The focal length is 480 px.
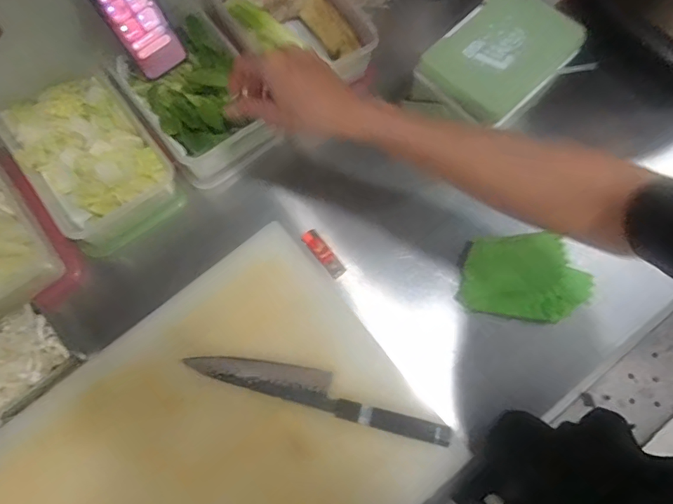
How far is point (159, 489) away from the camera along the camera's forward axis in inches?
23.20

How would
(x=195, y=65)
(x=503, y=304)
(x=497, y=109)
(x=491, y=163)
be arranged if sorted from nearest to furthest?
(x=491, y=163) → (x=497, y=109) → (x=503, y=304) → (x=195, y=65)

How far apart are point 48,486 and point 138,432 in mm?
110

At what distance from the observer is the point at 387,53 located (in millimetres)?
852

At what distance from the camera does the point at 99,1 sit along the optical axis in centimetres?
62.2

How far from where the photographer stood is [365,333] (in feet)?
2.098

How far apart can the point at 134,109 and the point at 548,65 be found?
54.0 centimetres

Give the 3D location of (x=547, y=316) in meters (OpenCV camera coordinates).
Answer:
(0.274, 0.084, 0.627)

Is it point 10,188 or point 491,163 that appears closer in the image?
point 491,163

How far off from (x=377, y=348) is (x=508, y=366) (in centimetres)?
17.4

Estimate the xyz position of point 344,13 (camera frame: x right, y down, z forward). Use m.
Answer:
(0.012, -0.351, 0.703)

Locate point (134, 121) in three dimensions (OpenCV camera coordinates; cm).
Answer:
(-28.5, -18.4, 66.6)

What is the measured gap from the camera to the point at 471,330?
2.081 ft

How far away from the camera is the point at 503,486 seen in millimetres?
533

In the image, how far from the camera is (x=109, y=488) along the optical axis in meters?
0.571

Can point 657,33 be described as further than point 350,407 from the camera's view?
Yes

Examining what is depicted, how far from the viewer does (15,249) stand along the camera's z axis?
0.605 meters

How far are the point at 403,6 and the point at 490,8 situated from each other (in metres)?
0.235

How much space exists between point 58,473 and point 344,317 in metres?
0.394

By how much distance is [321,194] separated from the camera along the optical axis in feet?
2.481

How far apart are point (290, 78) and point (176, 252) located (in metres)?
0.413

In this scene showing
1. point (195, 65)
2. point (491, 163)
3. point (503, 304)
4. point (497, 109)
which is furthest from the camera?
point (195, 65)
